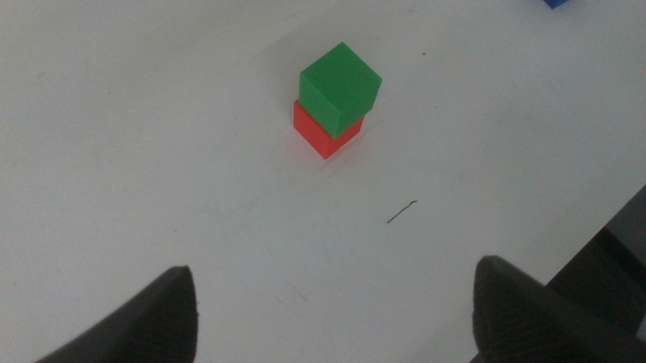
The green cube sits 26.3 cm from the gripper's fingertips.
